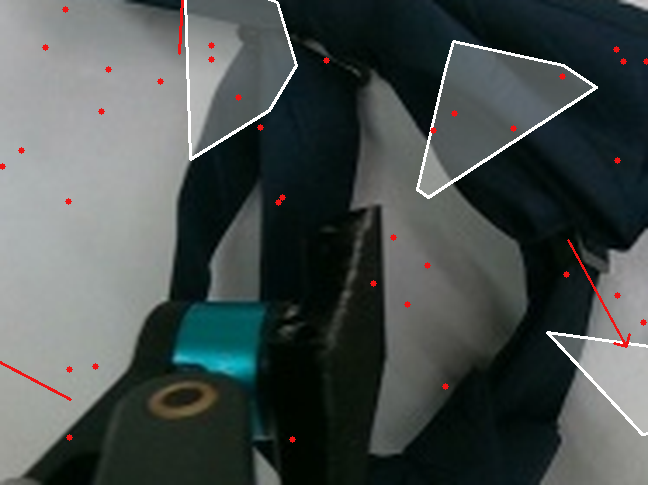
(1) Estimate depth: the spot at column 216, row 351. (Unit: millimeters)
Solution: 80 millimeters or so.
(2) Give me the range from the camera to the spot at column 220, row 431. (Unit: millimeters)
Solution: 66 millimeters, roughly.
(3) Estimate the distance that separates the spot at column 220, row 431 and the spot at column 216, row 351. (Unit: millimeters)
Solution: roughly 15 millimeters
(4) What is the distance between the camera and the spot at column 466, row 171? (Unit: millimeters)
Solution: About 104 millimeters.
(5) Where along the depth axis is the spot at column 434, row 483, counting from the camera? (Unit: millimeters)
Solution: 102 millimeters from the camera.
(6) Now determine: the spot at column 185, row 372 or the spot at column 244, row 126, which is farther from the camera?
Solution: I think the spot at column 244, row 126.
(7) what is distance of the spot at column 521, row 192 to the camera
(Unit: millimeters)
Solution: Depth: 100 millimeters.
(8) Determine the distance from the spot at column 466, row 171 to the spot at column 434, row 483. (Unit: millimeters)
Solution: It comes to 43 millimeters.
